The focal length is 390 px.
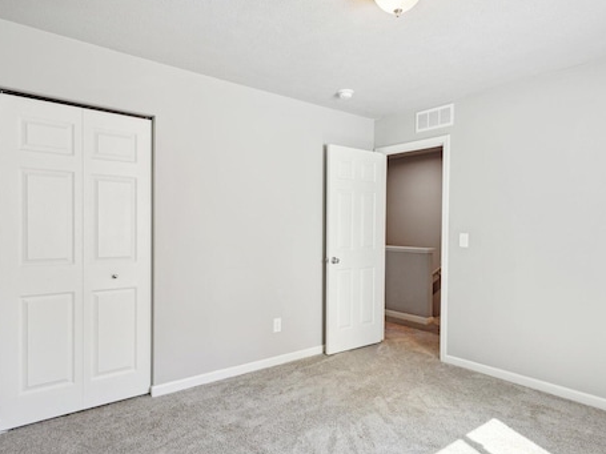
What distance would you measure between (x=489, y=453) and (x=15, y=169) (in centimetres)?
324

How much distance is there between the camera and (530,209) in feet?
10.4

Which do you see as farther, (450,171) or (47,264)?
(450,171)

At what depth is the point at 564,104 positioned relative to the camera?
298cm

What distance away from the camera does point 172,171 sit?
2981 mm

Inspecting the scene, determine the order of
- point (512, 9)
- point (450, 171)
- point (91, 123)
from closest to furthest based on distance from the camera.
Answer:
point (512, 9)
point (91, 123)
point (450, 171)

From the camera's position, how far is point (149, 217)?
2.92m

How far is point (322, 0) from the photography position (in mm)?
2113

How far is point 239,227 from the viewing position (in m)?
3.34

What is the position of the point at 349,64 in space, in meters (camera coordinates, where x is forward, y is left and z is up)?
(2.93, -0.34, 1.20)

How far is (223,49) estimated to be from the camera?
8.85 feet

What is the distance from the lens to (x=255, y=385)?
123 inches

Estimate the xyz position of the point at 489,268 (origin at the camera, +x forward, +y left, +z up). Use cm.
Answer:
(345, -163, -36)

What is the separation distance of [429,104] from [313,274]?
1995 millimetres

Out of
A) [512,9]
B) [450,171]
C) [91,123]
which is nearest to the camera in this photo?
[512,9]

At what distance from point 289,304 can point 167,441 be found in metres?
1.65

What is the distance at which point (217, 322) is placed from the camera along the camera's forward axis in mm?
3224

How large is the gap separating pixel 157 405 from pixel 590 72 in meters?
3.90

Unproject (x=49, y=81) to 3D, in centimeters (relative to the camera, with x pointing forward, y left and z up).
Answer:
(250, 160, 92)

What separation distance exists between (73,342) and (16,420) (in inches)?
20.4

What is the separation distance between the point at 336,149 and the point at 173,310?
2127mm

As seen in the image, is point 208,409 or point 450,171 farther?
point 450,171

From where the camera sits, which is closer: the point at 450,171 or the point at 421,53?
the point at 421,53
